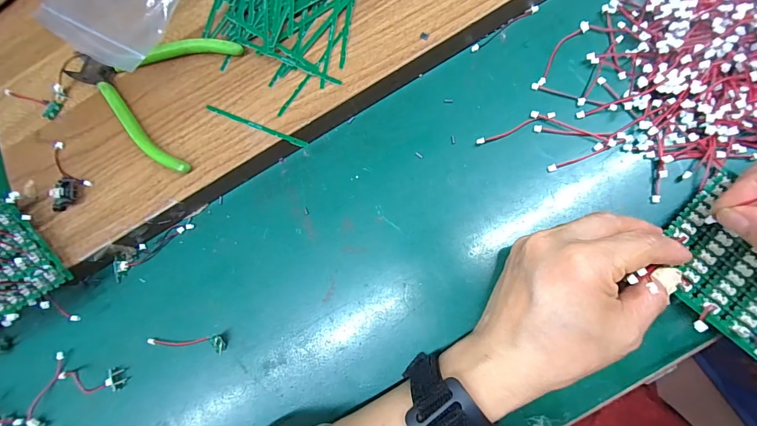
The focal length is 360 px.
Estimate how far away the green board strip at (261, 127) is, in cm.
26.3
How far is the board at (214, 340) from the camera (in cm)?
26.6
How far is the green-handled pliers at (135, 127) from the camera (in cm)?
27.4
